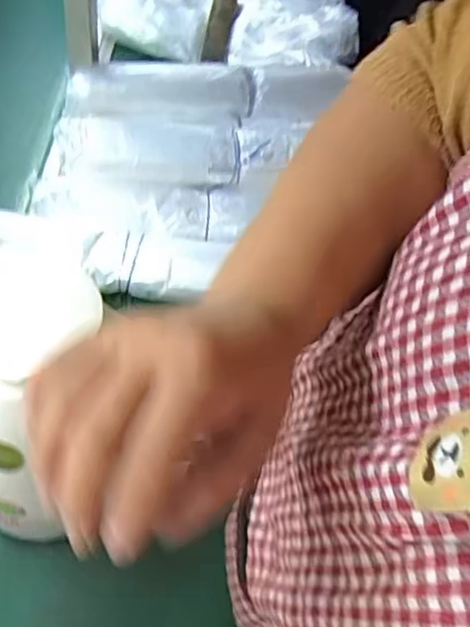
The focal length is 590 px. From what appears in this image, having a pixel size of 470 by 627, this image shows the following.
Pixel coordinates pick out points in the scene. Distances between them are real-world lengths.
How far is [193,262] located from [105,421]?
18.03 inches

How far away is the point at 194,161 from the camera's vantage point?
27.15 inches

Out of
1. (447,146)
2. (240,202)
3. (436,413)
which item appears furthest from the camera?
(240,202)

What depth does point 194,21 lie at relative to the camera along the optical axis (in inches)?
36.47

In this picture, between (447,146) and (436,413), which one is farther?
(447,146)

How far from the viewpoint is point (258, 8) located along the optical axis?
989 mm

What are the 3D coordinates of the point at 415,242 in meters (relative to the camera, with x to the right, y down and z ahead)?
(0.081, -0.032, 0.293)

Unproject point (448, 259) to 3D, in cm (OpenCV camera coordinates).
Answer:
(8.4, -2.1, 25.7)

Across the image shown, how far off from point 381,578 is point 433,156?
21.0cm

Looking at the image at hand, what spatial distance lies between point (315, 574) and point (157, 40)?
83.1cm

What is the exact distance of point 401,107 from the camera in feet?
1.08

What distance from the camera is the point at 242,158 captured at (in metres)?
0.69

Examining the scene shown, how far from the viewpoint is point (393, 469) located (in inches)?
9.23

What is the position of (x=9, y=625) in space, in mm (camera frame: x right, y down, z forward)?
(-203, 283, 493)

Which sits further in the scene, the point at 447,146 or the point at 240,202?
the point at 240,202

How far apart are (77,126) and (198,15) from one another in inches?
16.45

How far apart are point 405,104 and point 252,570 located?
0.28m

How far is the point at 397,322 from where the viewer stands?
275mm

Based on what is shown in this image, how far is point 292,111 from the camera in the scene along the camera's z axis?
31.18 inches

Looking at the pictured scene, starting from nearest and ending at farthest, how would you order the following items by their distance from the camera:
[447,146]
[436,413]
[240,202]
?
[436,413], [447,146], [240,202]

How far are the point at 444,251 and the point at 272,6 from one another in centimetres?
86.8

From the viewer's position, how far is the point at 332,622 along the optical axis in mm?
275
